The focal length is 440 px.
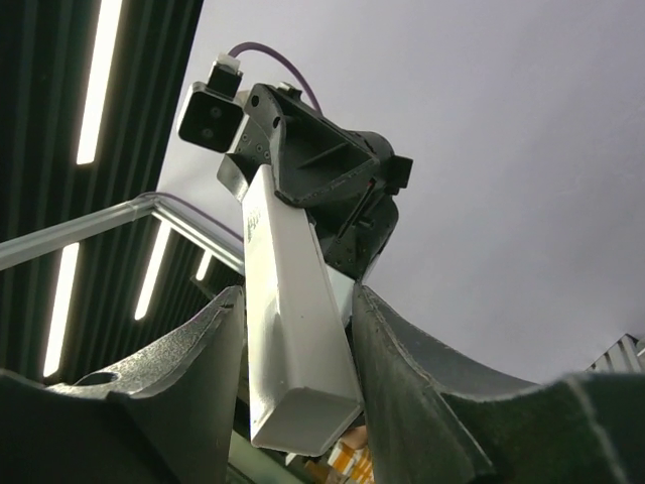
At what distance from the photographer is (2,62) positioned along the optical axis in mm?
1745

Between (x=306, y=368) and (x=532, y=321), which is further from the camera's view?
(x=532, y=321)

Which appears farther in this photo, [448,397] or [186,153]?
[186,153]

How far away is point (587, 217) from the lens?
685 millimetres

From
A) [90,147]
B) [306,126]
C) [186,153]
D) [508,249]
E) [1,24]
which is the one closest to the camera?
[306,126]

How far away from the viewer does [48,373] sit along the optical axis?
9.635 feet

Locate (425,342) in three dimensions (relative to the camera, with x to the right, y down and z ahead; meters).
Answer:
(0.022, 0.021, 0.094)

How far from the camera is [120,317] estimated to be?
3315 millimetres

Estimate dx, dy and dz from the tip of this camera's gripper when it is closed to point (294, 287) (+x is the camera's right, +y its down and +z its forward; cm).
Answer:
(-0.1, -0.1, 0.6)

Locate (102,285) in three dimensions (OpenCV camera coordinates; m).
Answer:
(-1.565, 0.311, 3.007)

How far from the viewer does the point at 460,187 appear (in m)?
0.738

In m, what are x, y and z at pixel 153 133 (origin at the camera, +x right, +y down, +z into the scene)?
(-1.088, -0.697, 2.745)

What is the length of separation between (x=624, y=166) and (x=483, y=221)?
0.207m

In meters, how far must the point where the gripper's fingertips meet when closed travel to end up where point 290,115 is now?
0.165

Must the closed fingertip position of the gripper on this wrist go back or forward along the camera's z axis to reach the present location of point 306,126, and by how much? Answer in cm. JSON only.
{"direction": "forward", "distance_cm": 13.1}

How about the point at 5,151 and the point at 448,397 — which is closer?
the point at 448,397

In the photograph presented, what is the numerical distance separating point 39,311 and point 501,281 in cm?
284.7

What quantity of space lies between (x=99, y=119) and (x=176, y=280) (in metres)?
1.744

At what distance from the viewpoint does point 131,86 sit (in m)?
2.399

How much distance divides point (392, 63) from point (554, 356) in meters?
0.577

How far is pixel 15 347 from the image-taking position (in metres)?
2.620

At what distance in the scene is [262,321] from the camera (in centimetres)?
15.1

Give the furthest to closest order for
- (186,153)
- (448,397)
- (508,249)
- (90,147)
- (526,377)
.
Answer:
1. (90,147)
2. (186,153)
3. (526,377)
4. (508,249)
5. (448,397)

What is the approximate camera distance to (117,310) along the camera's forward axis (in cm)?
324.8

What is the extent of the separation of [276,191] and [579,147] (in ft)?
2.002

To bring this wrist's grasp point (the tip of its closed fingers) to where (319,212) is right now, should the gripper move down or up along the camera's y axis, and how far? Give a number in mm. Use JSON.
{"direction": "up", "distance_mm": 37}

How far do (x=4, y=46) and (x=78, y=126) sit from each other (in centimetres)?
53.2
